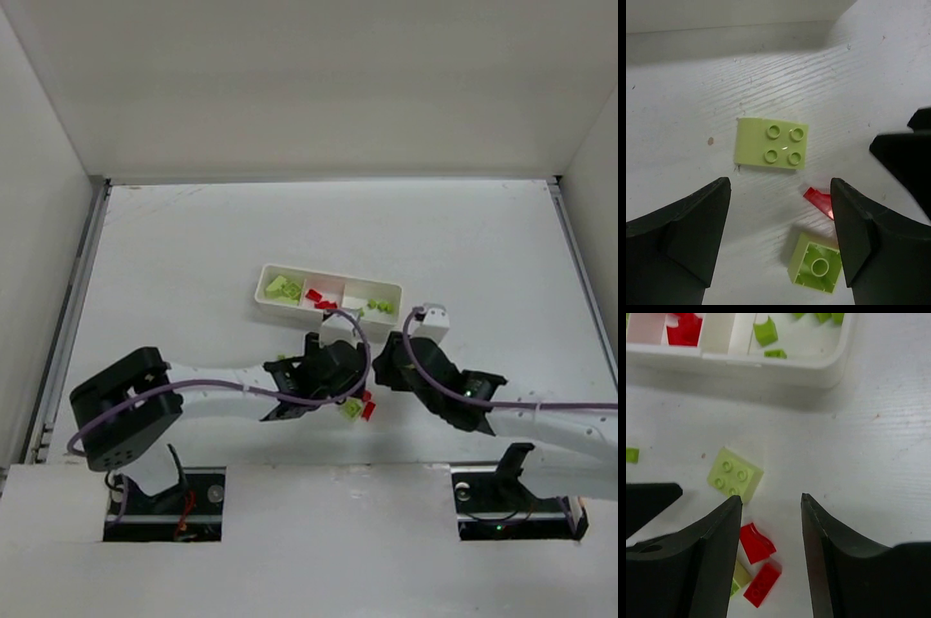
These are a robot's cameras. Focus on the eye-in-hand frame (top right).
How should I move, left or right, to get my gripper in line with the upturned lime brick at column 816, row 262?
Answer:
right
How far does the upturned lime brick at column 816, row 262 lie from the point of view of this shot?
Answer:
17.7 centimeters
